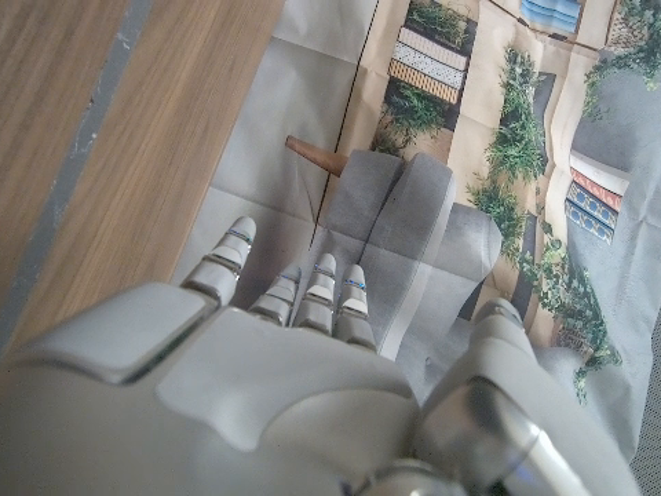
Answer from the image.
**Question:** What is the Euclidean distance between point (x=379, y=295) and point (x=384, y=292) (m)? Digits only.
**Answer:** 0.010

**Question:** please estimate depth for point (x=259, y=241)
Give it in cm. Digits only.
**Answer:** 51.1

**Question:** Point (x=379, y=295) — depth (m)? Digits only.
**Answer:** 0.512

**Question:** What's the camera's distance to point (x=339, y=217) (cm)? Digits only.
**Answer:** 51.9

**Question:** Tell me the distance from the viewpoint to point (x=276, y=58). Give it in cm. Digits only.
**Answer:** 51.2

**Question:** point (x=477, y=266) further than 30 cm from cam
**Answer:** Yes

